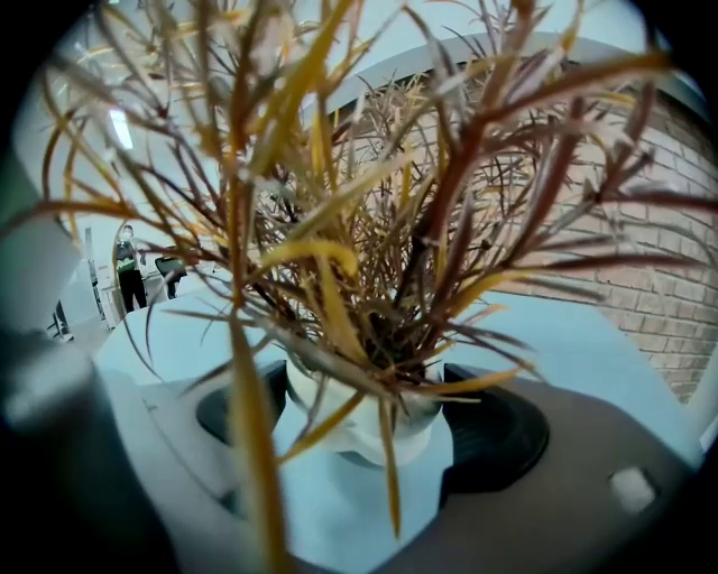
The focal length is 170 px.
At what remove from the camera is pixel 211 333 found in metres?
0.244

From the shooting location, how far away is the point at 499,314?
25.5 cm
